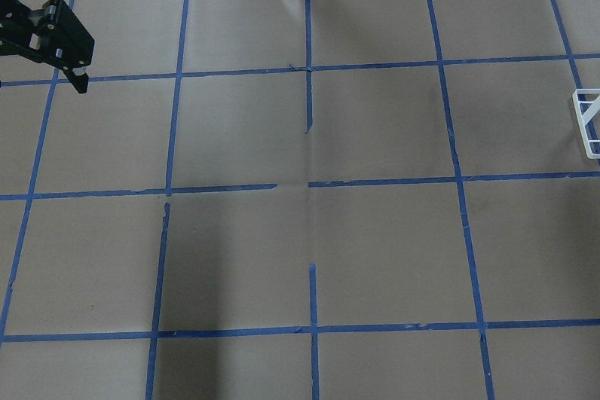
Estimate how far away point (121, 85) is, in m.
0.990
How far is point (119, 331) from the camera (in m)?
0.799
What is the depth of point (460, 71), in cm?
95.6
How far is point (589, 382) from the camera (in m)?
0.741
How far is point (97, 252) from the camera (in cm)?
85.4
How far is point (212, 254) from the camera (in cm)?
84.2
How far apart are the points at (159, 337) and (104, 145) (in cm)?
36.1
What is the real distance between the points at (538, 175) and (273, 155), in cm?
44.2
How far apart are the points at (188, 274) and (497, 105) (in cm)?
60.3
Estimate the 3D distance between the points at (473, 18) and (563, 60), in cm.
18.1
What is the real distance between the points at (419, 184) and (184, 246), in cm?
39.8
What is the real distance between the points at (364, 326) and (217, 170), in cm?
35.6
